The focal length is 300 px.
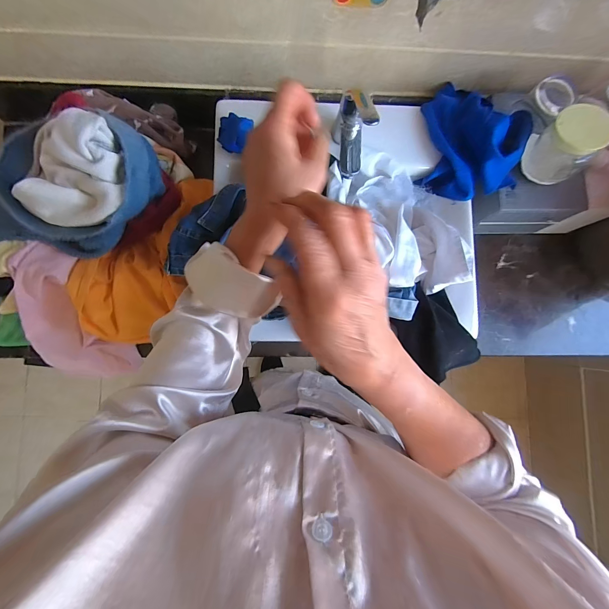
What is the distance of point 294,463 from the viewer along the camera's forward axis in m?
0.227

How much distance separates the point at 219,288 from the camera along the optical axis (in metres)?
0.265

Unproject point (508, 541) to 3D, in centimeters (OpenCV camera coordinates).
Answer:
(12.3, 14.3, 18.2)

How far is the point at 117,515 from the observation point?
168 millimetres

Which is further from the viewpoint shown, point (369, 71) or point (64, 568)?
point (369, 71)

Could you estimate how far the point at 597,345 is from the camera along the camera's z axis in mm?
657

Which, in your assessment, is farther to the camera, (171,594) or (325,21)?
(325,21)

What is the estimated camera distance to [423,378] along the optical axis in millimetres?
278

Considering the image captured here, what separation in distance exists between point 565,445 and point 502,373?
332mm

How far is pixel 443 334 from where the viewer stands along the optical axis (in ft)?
1.637

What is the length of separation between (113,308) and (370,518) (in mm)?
557

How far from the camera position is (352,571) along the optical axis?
0.562 feet

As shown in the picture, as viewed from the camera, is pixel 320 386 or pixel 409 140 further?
pixel 409 140

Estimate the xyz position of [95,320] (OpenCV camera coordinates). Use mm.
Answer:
(-385, 29, 555)

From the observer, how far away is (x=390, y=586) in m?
0.169

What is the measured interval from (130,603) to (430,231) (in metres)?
0.557

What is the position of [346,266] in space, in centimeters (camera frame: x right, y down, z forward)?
(2.8, -2.5, 20.0)

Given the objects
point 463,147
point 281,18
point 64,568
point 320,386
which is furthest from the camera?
point 463,147

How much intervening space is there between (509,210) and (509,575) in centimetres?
55.9

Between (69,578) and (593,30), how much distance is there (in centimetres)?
86.8

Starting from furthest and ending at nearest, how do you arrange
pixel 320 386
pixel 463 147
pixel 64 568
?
pixel 463 147
pixel 320 386
pixel 64 568

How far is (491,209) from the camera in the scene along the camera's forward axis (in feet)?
1.805

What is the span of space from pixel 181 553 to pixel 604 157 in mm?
774
